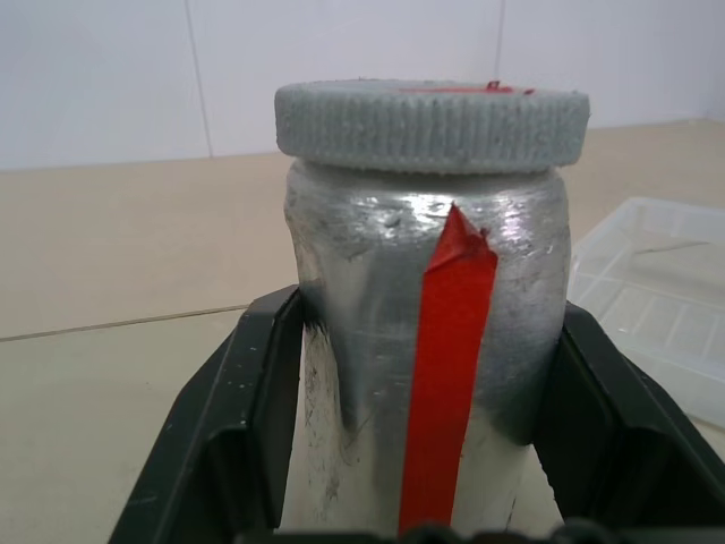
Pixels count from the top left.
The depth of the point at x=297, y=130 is 0.066 m.
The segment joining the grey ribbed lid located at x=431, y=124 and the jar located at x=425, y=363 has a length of 0.033 m.
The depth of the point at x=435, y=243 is 0.061 m.
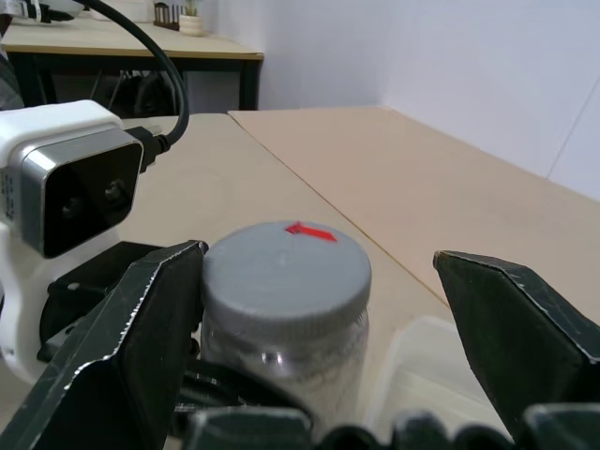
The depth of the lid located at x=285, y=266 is 0.093 m.
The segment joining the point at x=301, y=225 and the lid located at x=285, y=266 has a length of 0.020 m.
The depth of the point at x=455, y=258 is 0.093 m.
